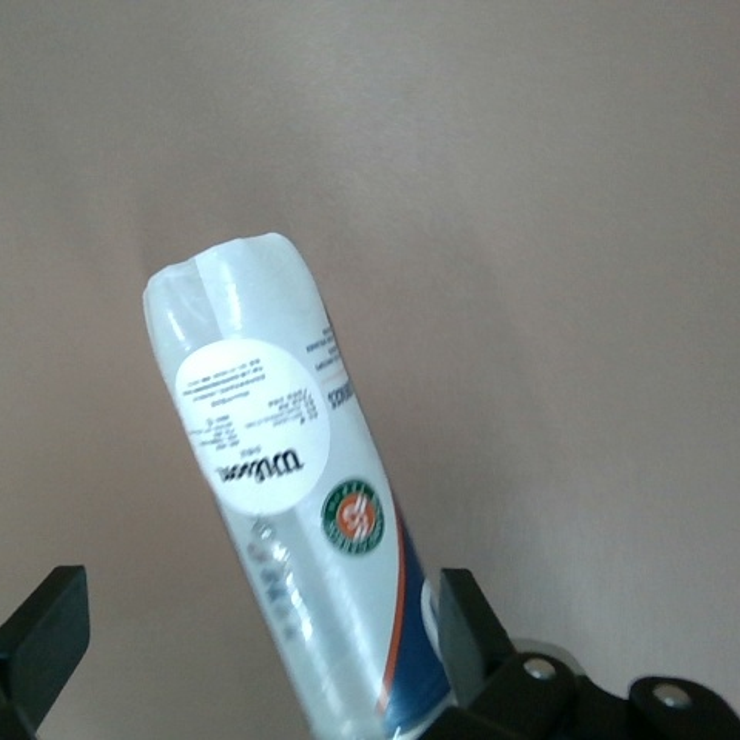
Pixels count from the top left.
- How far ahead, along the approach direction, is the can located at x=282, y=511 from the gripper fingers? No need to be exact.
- Approximately 6 cm.
